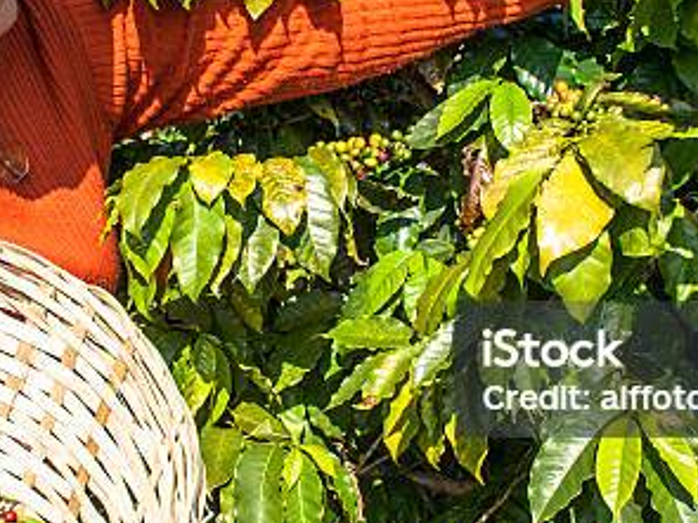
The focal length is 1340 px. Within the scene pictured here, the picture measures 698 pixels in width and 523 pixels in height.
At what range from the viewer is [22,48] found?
6.19 feet

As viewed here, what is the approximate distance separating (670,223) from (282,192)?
565 millimetres

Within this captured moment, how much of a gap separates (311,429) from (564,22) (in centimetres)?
71

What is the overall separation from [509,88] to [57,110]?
0.64 m

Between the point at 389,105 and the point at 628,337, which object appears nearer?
the point at 628,337

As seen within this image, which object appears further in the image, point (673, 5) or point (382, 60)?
point (382, 60)

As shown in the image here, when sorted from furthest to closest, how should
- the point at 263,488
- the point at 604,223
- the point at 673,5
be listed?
the point at 263,488 → the point at 673,5 → the point at 604,223

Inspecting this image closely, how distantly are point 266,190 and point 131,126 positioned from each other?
327 millimetres

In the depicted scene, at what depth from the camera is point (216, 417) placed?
6.45ft

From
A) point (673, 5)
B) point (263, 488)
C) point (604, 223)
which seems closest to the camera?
point (604, 223)

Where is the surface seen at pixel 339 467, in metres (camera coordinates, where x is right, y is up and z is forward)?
(-0.01, -0.30, 1.94)

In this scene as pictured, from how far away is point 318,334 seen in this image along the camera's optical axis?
79.0 inches

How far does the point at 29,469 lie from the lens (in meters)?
1.77

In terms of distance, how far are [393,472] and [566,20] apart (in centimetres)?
74

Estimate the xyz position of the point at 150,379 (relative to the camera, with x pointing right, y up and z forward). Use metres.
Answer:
(-0.25, -0.15, 1.65)

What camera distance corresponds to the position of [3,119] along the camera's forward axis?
1826mm

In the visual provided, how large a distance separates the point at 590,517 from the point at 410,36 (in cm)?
70

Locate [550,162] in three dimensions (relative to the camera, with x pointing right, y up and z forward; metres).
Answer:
(0.20, 0.10, 1.32)

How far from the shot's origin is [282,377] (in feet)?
6.67

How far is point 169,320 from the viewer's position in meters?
2.02

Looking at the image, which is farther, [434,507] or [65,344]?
[434,507]

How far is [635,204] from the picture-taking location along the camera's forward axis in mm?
1238

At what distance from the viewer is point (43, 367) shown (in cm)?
173
